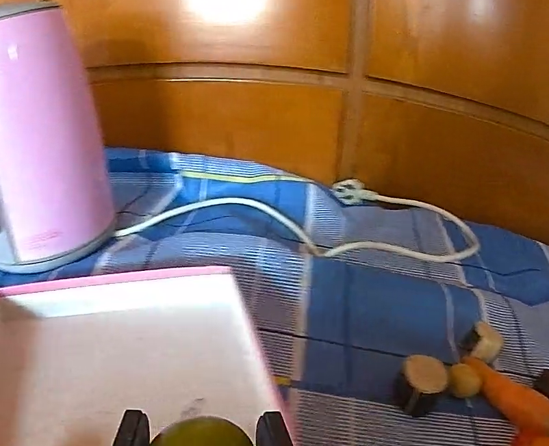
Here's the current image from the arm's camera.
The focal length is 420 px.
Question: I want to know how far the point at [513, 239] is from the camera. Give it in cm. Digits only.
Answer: 49.7

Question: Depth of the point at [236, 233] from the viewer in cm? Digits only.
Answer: 40.2

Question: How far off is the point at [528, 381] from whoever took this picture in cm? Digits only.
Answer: 29.2

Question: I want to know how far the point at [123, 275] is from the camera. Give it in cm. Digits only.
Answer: 29.7

